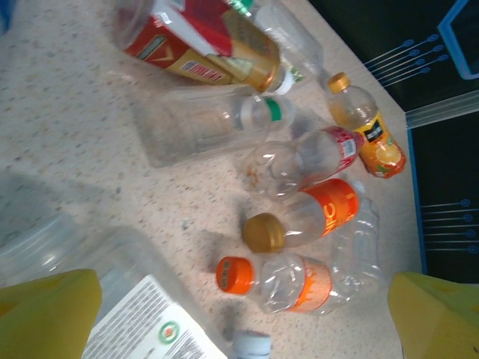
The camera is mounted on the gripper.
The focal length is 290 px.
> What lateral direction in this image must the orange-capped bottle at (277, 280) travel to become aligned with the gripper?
left
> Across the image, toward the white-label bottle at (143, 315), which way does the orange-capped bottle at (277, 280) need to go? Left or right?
left
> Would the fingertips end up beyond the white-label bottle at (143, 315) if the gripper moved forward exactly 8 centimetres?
yes
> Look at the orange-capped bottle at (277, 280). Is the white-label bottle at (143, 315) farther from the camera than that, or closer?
closer
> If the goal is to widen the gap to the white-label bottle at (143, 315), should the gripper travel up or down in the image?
up
